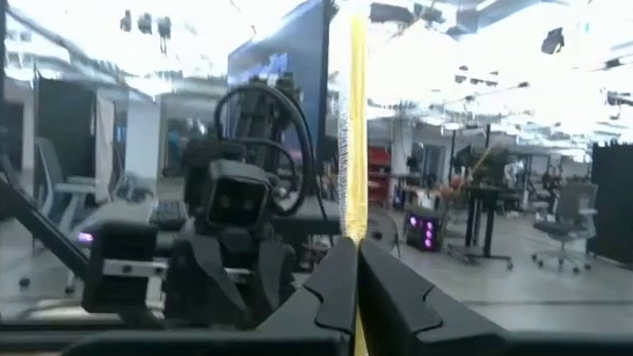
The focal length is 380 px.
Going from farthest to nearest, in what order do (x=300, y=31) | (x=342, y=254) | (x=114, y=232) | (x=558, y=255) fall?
(x=558, y=255) > (x=300, y=31) > (x=114, y=232) > (x=342, y=254)

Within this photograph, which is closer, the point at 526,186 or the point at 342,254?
the point at 342,254

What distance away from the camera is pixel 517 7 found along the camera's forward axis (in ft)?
15.96

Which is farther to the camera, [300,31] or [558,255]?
[558,255]

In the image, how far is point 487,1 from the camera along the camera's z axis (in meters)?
4.84

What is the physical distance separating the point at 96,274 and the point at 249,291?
0.350 feet

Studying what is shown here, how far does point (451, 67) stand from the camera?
5089mm

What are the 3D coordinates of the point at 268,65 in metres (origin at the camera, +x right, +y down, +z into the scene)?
(-0.134, -0.314, 1.060)

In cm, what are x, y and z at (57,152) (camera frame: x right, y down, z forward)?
(-229.0, -22.4, 331.8)

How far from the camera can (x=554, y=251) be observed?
4.91 m

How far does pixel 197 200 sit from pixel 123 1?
4620 millimetres

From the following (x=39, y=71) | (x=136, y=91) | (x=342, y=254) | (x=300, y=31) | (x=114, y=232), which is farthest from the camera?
(x=136, y=91)

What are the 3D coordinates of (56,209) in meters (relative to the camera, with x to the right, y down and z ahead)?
(-2.001, 0.242, 2.873)

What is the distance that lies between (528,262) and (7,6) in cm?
516.5

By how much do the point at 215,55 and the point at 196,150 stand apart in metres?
4.27

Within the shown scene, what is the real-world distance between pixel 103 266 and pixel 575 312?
3.73m

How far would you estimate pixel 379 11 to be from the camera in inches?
187.63

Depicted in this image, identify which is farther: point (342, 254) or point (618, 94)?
point (618, 94)

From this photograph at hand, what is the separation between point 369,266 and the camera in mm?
85

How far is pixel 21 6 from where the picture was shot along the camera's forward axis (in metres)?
3.79

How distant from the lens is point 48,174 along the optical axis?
284.0 centimetres

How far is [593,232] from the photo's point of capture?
14.513 ft

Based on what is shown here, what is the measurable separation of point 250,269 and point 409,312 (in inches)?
9.24
